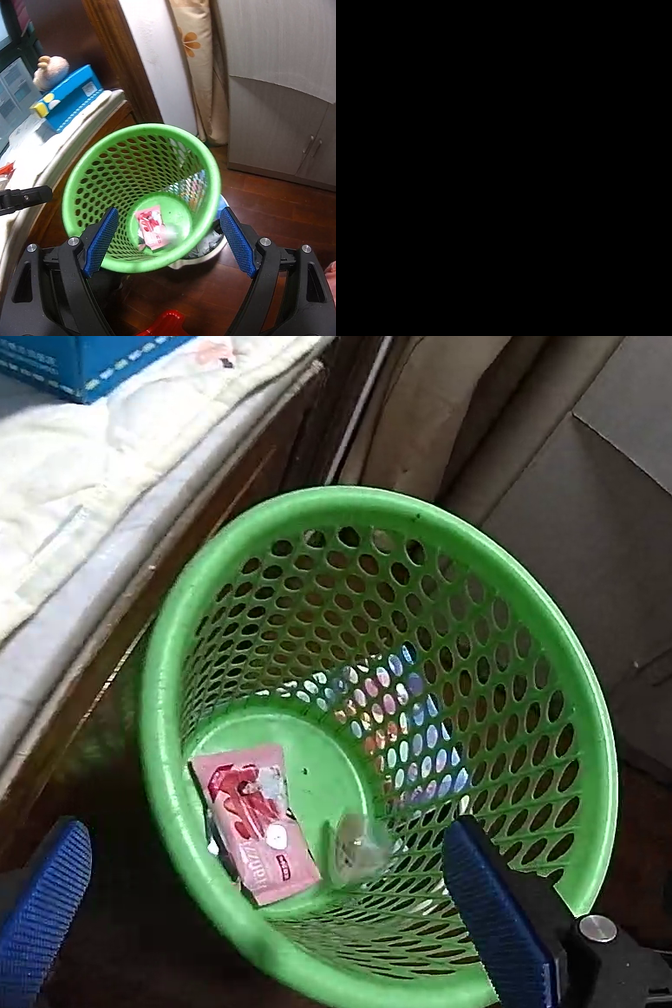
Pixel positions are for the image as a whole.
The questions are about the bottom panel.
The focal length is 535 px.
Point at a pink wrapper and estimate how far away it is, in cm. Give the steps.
Location: (260, 816)
Endpoints: (232, 752), (279, 900)
Size in pixels = √((279 − 232)² + (900 − 752)²) = 155 px
Physical size ≈ 13.0 cm
Distance = focal length × physical size ÷ size in pixels = 535 × 13.0 ÷ 155 = 44.9 cm
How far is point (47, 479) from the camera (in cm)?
17.1
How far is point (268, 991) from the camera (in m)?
0.628
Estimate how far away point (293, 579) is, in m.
0.328
